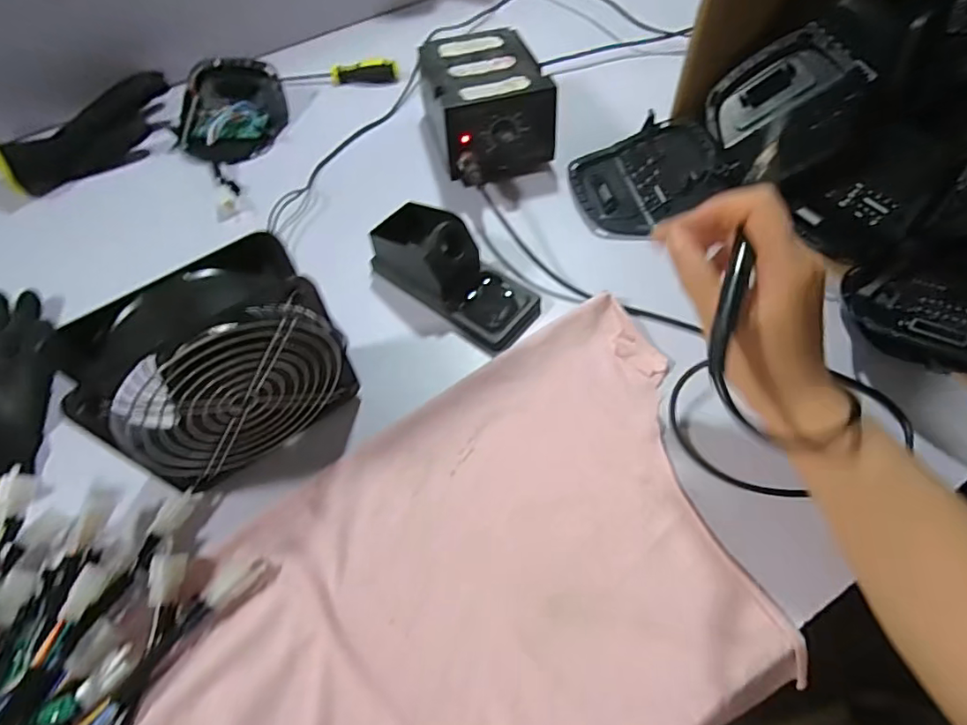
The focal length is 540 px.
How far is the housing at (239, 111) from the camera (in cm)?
62.8
